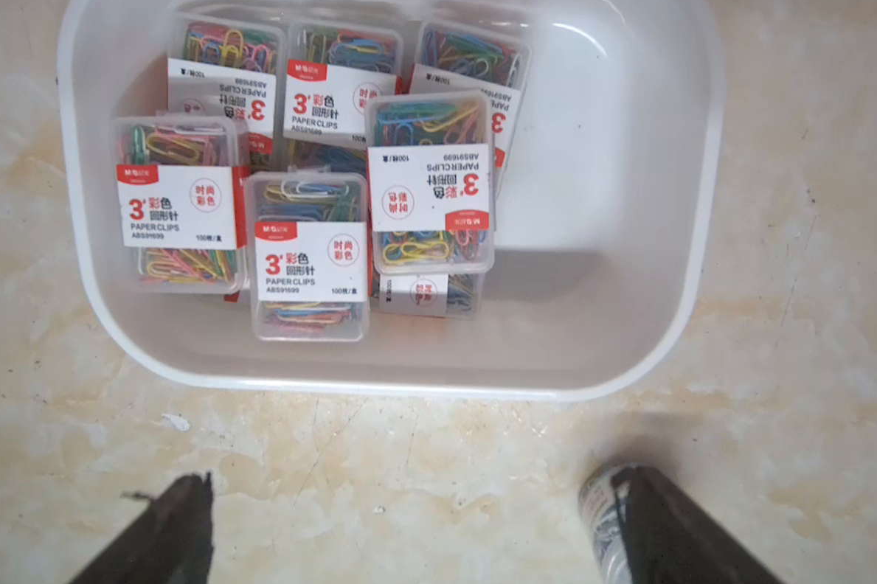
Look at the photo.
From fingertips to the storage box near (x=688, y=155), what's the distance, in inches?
The storage box near (x=688, y=155) is 6.6in away.
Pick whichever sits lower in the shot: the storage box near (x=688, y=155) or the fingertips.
The fingertips are lower in the shot.
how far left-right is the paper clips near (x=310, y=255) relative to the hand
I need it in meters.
It's 0.045m left.
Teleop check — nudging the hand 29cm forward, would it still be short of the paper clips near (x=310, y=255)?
no
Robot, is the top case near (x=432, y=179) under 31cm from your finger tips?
yes
